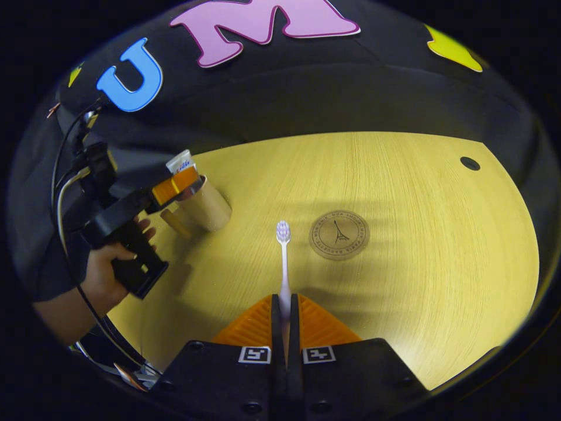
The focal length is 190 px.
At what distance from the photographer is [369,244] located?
0.834 feet

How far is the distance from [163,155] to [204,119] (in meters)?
0.328

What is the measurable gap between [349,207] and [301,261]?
0.134m

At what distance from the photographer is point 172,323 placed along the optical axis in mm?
247

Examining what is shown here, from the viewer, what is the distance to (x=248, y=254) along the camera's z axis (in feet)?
1.027

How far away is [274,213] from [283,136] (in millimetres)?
317

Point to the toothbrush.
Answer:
(284,257)

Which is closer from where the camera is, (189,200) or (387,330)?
(387,330)

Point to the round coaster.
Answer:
(339, 234)

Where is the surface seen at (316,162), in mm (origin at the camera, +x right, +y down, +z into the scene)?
(87, -133, 435)

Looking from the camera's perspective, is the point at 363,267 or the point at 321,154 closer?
the point at 363,267

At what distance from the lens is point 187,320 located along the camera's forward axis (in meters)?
0.247

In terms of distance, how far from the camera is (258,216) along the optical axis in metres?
0.370

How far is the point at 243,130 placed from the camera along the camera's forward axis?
0.523 m

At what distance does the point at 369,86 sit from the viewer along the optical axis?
294 mm

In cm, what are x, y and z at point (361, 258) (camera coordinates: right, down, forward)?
(11.6, 7.7, 24.4)

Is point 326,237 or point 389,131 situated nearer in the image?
point 326,237

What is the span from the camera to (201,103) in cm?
41.3

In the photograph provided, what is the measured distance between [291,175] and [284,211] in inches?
4.73
